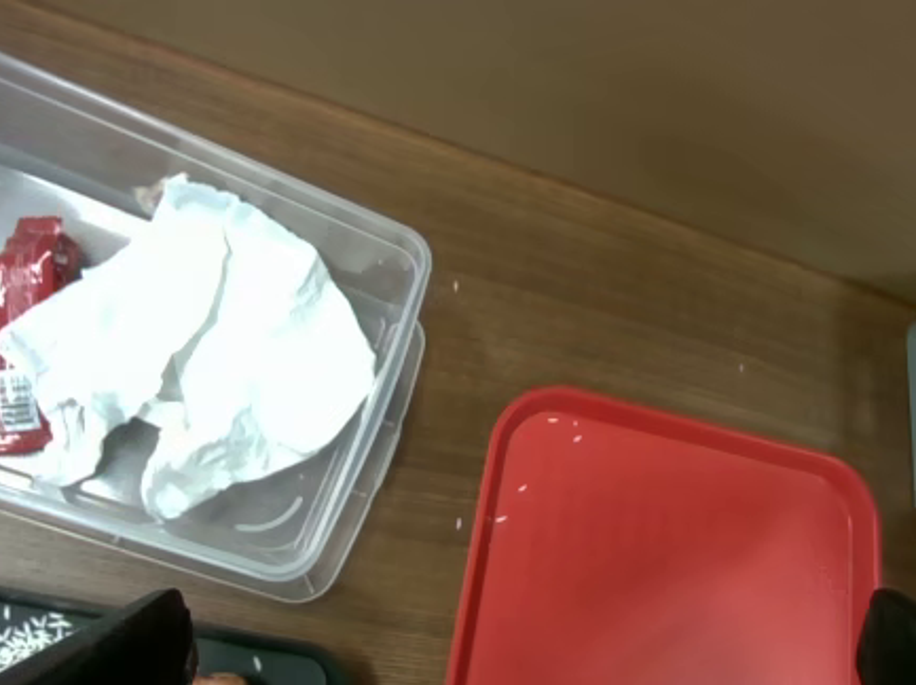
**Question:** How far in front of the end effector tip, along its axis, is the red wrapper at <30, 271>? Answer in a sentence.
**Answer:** Only counting the approach direction, the red wrapper at <30, 271> is forward of the fingertip plane by 0.280m.

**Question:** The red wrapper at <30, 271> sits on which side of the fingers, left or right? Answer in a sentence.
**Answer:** Measured against the claw, the red wrapper at <30, 271> lies left.

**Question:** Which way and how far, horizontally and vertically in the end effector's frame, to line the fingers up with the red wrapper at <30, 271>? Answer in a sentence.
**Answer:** The in-plane displacement from the gripper axis to the red wrapper at <30, 271> amounts to 0.267m to the left and 0.034m down.

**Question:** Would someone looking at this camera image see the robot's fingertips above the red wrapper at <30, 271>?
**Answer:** No.

